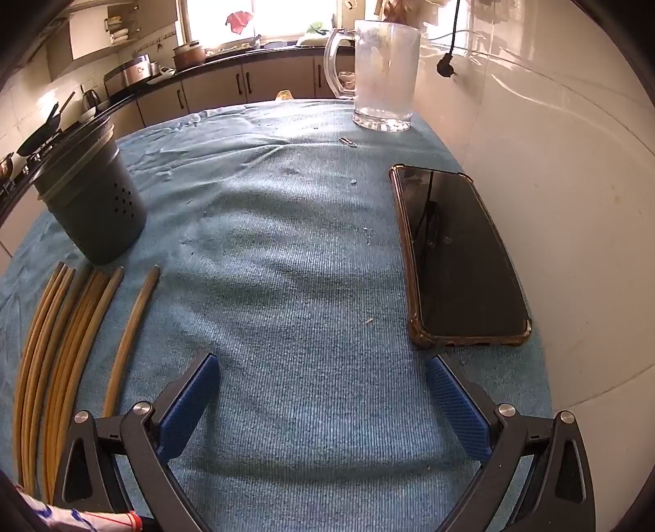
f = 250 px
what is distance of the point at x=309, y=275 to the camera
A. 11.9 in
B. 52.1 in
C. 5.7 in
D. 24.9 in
C
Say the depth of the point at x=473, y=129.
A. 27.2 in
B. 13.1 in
B
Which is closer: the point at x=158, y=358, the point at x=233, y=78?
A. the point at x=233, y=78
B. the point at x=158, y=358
B
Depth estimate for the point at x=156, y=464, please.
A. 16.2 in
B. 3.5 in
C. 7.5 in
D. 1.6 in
D
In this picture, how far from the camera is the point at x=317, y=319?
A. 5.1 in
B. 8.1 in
A
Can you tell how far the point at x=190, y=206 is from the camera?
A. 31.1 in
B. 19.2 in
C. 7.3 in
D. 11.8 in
C
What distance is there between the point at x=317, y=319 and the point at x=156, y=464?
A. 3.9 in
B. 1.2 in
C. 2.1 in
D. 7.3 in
A
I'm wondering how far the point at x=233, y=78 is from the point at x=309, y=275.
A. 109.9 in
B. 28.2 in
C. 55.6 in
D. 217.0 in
C
